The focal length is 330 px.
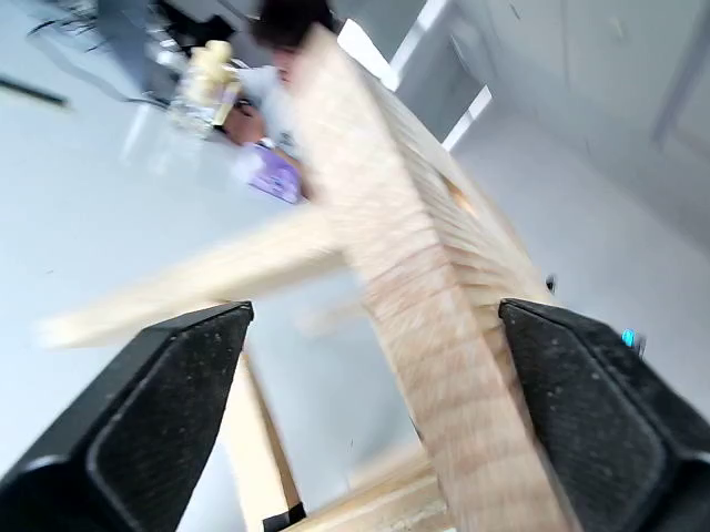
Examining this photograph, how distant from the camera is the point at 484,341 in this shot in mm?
78

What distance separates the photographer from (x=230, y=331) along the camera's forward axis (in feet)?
0.288

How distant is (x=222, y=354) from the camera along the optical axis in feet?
0.275

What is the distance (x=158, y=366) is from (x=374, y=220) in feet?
0.197

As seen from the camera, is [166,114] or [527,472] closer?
[527,472]

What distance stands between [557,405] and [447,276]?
0.035 meters

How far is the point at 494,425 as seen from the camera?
2.87 inches

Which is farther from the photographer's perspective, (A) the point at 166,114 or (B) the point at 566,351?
(A) the point at 166,114

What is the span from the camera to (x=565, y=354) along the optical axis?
0.068m

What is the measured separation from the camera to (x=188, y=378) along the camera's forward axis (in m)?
0.069

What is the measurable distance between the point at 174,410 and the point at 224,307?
3.1cm

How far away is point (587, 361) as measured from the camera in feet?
0.205

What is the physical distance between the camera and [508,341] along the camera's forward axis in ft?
0.272

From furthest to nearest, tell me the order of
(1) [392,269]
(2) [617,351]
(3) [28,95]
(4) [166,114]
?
(4) [166,114], (3) [28,95], (1) [392,269], (2) [617,351]

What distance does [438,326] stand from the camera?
8.0 centimetres

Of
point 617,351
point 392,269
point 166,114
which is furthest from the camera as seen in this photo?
point 166,114

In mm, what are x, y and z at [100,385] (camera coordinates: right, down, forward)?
(-45, 17, 57)

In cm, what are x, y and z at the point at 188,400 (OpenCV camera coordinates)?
(-3.6, 2.3, 6.9)

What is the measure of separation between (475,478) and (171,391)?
0.064 metres

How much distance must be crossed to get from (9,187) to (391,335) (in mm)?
376

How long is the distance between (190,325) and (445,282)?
0.191ft

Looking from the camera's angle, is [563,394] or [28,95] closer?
[563,394]

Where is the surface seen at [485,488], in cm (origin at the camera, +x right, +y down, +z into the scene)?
(2.5, 4.2, 7.1)
